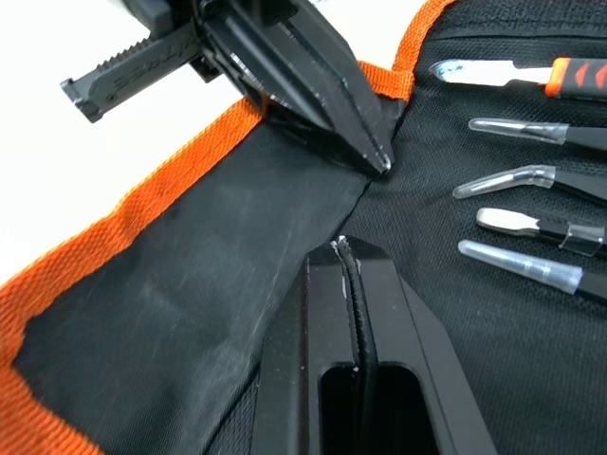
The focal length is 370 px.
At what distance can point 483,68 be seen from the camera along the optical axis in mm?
118

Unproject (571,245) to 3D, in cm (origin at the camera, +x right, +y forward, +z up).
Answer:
(6.6, 9.0, -0.5)

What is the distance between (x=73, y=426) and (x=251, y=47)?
109 millimetres

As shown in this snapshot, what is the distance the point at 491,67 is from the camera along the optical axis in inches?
4.61

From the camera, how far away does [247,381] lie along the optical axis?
87mm

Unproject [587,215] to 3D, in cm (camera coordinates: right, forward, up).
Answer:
(7.3, 9.3, 0.2)

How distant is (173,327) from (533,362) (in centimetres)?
8.7

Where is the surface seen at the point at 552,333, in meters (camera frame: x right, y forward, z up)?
(0.058, 0.085, -0.025)

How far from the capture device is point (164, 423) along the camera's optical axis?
0.083 metres

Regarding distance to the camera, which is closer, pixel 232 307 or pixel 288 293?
pixel 288 293

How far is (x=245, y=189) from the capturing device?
4.72 inches

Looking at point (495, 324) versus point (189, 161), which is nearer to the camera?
point (495, 324)

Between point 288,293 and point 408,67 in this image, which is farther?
point 408,67

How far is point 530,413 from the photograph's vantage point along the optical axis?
0.077 meters

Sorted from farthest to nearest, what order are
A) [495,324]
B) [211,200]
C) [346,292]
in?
[211,200], [495,324], [346,292]

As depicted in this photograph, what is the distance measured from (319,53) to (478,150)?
2.25 inches

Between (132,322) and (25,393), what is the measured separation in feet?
0.088

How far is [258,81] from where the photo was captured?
109 mm

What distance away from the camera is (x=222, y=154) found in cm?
12.5

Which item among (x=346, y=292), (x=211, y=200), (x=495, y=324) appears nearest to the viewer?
(x=346, y=292)

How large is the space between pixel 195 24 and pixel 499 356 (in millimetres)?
125

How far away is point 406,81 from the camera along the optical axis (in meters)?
0.129

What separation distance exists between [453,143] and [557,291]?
0.175 feet
